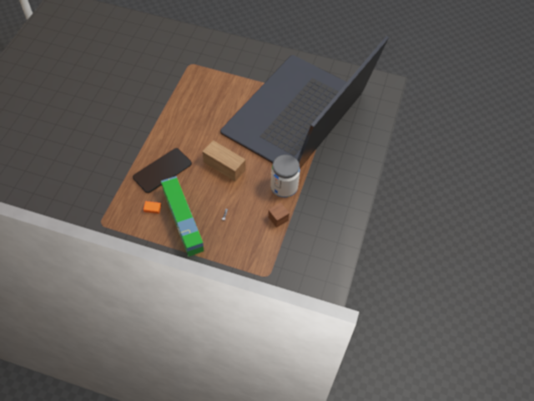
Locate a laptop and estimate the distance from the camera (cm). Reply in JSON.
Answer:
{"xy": [296, 108], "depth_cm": 170.7}

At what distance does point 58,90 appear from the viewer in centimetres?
173.7

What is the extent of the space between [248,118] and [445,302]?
3.146 feet

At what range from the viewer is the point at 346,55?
2722 millimetres

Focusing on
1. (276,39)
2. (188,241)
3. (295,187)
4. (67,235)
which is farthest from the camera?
(276,39)

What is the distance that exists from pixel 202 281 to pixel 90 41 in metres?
1.16

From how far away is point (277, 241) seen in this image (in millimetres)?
1493

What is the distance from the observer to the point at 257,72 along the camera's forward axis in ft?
5.89

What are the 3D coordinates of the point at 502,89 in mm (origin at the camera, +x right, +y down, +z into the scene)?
(1002, -470, 2635)

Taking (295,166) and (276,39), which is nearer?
(295,166)

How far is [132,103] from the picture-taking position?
1.72 meters

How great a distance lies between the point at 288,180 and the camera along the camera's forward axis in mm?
1496

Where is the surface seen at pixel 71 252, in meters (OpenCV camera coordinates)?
(-0.323, 0.086, 1.022)

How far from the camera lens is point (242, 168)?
1.58m

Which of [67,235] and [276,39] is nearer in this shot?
[67,235]

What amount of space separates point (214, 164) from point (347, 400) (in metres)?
0.87

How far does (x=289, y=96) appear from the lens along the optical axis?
1731 mm

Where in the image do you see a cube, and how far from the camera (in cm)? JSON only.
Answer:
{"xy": [278, 215], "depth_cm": 149.1}

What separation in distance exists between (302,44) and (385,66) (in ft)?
1.25
